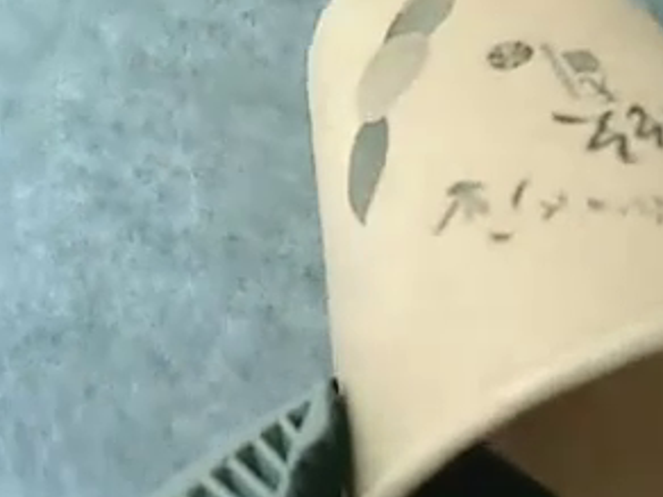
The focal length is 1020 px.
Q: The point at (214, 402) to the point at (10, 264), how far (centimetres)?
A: The distance is about 6.9 cm.
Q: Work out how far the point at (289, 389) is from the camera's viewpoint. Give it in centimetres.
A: It's 27.2 cm away.
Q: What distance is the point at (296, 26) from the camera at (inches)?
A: 11.7 in or so.
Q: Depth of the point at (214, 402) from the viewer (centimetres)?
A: Approximately 27.4 cm.
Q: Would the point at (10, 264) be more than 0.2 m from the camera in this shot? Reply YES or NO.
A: YES
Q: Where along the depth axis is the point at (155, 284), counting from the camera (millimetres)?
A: I'd estimate 284 mm.
